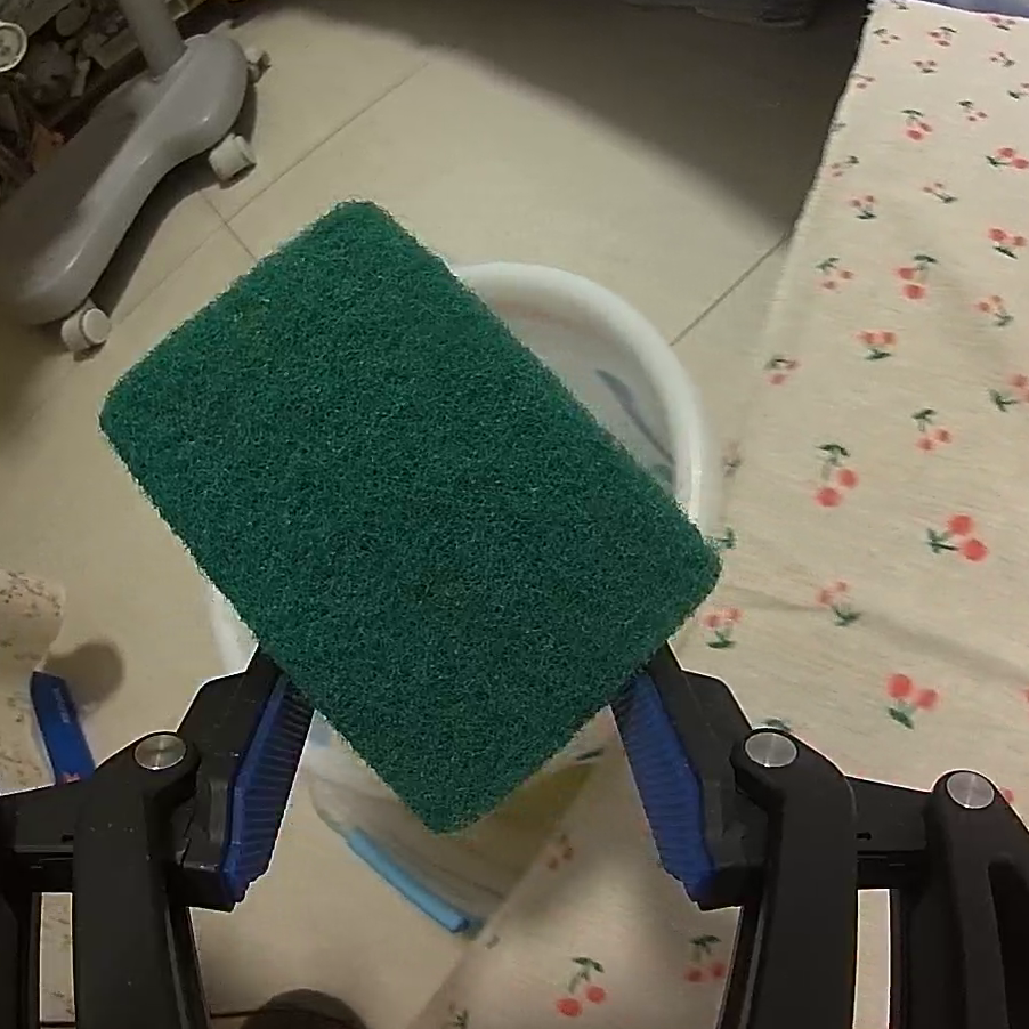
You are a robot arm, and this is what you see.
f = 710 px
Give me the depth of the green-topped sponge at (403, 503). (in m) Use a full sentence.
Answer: The z-distance from the camera to the green-topped sponge at (403, 503) is 0.093 m.
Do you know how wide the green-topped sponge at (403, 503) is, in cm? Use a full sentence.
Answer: To grasp the green-topped sponge at (403, 503), the gripper must open about 5.4 cm.
